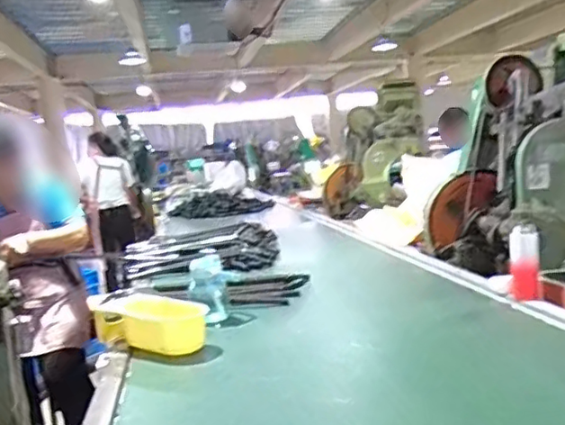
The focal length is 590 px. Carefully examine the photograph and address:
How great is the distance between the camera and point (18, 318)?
1.746m

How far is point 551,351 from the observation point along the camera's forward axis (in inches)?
48.62

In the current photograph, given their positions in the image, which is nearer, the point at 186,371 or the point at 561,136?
the point at 186,371

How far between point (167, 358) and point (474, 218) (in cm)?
132.6

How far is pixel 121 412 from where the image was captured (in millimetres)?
1067

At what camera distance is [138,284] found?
91.12 inches

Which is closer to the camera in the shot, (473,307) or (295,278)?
(473,307)

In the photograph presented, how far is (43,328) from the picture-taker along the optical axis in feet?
7.277

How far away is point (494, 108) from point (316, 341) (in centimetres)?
122.2

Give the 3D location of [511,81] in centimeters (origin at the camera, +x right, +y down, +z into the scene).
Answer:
(80.7, -46.1, 207.9)

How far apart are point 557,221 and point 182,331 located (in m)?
1.327

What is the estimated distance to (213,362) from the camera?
133.9cm

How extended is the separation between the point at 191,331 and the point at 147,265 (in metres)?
1.054

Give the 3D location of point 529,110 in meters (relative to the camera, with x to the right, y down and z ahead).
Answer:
(0.866, -0.358, 2.069)

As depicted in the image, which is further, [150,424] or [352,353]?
[352,353]

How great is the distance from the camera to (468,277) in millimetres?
1897

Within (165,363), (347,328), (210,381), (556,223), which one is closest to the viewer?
(210,381)

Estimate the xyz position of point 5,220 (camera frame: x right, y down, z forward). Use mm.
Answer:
(-972, 27, 2076)

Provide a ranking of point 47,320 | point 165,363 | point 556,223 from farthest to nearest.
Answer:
1. point 47,320
2. point 556,223
3. point 165,363

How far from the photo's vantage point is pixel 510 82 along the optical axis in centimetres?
208.0

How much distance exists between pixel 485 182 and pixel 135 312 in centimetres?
137.9

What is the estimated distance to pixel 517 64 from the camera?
6.873 feet

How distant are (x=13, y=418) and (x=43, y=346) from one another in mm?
631
